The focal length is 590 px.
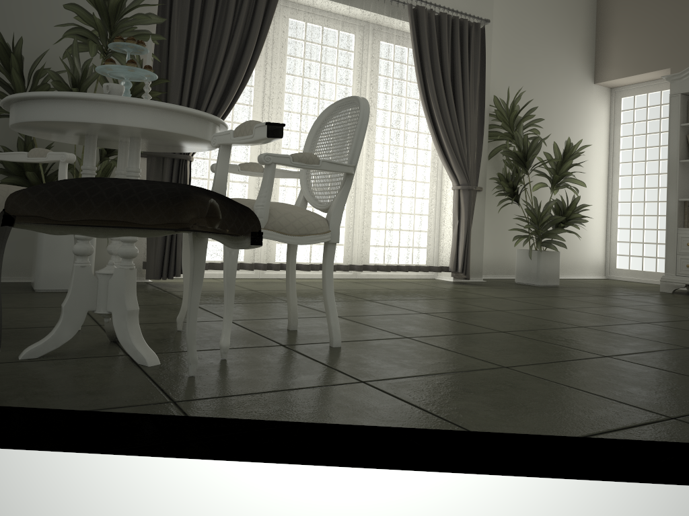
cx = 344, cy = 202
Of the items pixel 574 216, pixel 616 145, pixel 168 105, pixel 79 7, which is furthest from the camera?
pixel 616 145

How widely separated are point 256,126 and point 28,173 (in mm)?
2645

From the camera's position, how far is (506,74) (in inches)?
269

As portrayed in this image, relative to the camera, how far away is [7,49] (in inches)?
142

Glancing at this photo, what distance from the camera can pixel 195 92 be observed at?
437cm

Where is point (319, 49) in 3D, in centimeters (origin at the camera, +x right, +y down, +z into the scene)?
(-21, -133, 516)

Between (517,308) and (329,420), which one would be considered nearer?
(329,420)

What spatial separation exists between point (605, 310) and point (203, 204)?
3.34 metres

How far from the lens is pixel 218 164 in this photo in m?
1.71

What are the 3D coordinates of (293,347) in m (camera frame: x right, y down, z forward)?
(-0.20, 0.57, 2.31)

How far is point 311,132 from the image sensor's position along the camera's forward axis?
9.16 feet

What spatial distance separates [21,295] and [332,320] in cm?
203

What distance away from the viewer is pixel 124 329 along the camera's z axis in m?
1.96

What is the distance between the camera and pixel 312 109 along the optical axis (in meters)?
5.11

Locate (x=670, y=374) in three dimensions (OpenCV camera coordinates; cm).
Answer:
(119, 63, 218)

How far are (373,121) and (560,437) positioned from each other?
403cm

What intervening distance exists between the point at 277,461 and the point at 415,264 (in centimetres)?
427

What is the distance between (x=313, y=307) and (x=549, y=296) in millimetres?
2354

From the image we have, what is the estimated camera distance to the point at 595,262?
300 inches

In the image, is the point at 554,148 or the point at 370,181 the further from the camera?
the point at 554,148

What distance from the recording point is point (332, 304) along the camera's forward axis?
2375mm

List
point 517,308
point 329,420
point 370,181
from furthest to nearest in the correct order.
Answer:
point 370,181
point 517,308
point 329,420

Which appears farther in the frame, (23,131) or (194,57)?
(194,57)
